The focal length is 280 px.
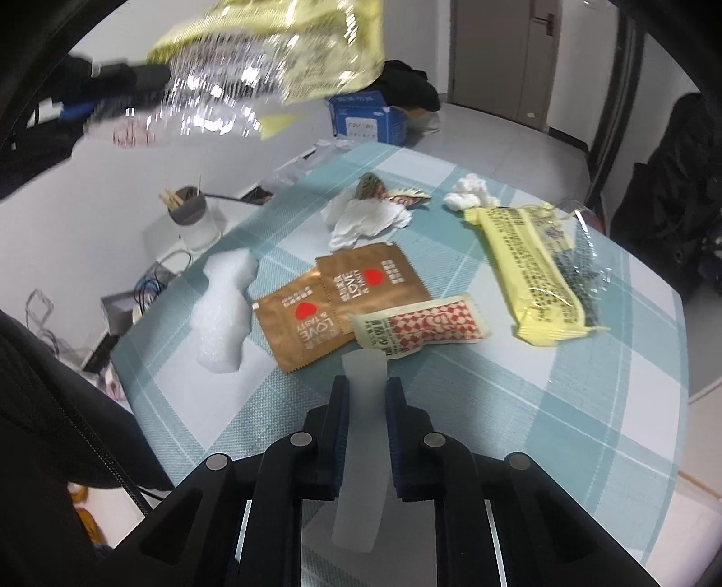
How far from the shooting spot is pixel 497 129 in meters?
1.41

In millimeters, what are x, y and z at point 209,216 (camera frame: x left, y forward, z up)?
(415, 611, 253)

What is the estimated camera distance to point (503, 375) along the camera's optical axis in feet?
0.47

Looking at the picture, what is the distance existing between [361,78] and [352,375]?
0.13 m

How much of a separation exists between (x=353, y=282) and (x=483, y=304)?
85 mm

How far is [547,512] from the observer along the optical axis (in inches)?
1.68

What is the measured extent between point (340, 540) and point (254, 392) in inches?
3.66

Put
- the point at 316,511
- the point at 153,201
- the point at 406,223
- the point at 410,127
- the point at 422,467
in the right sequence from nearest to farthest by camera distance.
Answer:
the point at 422,467, the point at 316,511, the point at 406,223, the point at 153,201, the point at 410,127

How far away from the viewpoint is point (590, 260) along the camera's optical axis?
18.5 centimetres

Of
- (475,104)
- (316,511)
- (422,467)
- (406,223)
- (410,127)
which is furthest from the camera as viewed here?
(475,104)

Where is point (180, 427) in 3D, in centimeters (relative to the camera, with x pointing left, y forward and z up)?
(11.5, 13.2, -7.0)

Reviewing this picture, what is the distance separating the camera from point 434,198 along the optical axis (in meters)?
0.23

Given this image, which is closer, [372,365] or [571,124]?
[372,365]

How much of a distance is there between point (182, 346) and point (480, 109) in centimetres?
247.3

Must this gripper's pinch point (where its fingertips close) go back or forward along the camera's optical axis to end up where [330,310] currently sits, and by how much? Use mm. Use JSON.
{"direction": "forward", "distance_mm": 39}

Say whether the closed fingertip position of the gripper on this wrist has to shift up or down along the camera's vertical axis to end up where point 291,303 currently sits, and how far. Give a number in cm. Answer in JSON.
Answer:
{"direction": "up", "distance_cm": 4.3}

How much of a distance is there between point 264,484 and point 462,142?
5.326 feet

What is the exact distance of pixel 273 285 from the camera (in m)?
0.19

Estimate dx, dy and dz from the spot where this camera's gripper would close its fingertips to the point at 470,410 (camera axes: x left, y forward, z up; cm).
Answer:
(-5.3, 0.5, -1.5)

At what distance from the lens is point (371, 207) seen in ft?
0.63

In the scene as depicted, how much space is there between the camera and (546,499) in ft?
0.15

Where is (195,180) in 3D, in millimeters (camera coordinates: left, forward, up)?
(550, 687, 423)

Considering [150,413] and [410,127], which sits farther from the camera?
[410,127]

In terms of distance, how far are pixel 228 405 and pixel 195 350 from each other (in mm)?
49

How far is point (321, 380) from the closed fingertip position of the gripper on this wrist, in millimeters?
33

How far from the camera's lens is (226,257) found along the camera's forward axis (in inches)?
6.89

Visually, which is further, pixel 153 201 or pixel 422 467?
pixel 153 201
